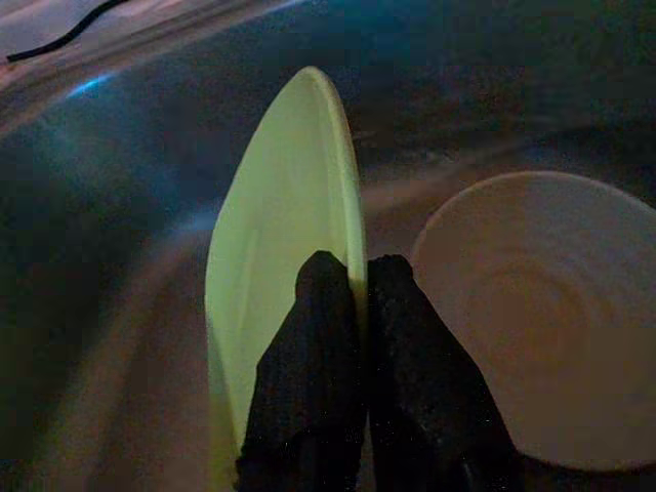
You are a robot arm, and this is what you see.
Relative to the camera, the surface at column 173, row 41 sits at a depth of 296mm.
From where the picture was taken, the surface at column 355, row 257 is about 83mm away.
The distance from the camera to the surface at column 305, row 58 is 290mm.
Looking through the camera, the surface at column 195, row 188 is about 364mm away.
